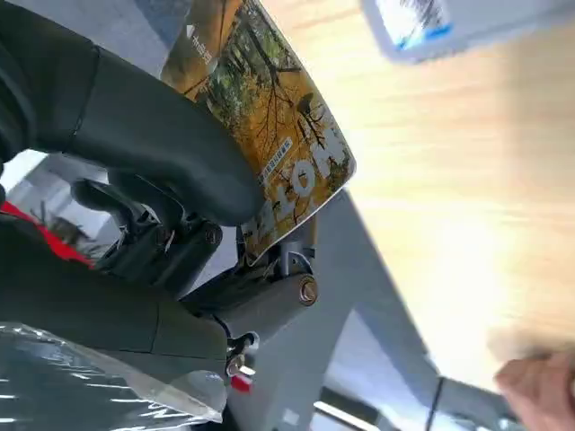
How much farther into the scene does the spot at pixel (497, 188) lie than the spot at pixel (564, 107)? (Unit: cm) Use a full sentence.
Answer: From the camera, the spot at pixel (497, 188) is more distant than the spot at pixel (564, 107) by 5.6 centimeters.
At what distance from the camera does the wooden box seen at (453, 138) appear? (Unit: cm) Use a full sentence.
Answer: I don't see the wooden box anywhere in the frame.
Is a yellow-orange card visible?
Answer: Yes.
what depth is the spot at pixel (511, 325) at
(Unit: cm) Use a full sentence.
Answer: The distance between the lens and the spot at pixel (511, 325) is 35.9 centimeters.
